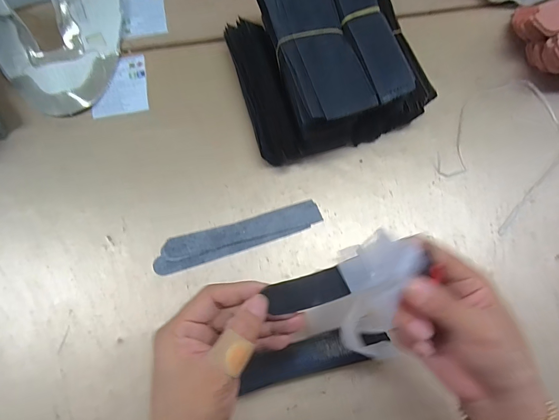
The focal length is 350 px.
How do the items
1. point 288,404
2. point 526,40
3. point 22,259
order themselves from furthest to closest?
point 526,40, point 22,259, point 288,404

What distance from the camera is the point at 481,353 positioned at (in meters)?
0.231

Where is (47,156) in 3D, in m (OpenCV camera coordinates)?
(-0.287, -0.066, 0.431)

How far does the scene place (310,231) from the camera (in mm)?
396

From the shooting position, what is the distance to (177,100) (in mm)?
453

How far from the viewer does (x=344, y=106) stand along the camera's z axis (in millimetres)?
339

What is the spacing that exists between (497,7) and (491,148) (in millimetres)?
214

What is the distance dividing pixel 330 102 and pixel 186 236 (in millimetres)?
211

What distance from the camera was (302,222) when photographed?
0.396m

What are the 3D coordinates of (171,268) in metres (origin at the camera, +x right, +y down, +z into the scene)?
(-0.120, 0.065, 0.386)

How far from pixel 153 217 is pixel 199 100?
0.164 meters

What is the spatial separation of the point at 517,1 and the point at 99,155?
1.888ft

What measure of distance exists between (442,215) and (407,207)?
4.0 cm

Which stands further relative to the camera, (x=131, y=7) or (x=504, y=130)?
(x=131, y=7)

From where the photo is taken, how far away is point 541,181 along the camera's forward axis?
0.407 meters

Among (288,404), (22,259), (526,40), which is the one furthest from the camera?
(526,40)

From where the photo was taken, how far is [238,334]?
213mm

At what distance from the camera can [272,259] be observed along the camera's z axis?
388mm

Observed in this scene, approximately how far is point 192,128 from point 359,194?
225mm

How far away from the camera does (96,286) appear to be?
0.381 meters

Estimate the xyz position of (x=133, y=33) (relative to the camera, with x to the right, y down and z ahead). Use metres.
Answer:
(-0.198, -0.239, 0.472)

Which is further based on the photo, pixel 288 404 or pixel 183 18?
pixel 183 18

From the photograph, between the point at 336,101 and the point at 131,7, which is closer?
the point at 336,101
